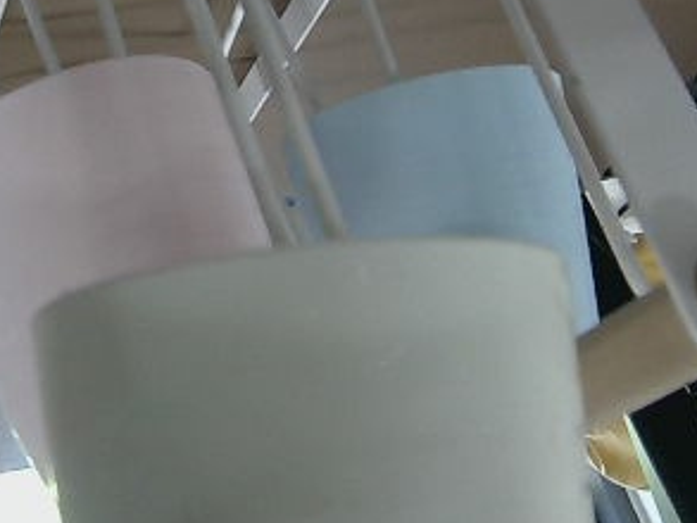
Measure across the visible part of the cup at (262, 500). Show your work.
Real span ≈ 5.6 cm
Edge pixels: (65, 518), (584, 471)
Apparent span = √((584 − 65)² + (518 − 471)²) = 521 px
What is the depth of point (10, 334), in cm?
21.0
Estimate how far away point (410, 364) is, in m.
0.104
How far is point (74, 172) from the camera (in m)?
0.210
